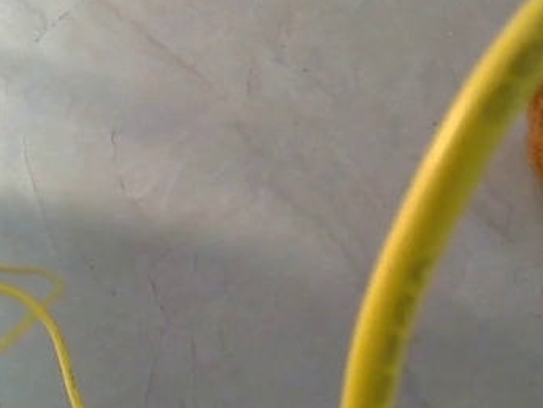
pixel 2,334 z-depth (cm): 31.2
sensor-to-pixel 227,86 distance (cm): 44.7
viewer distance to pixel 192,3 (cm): 49.3
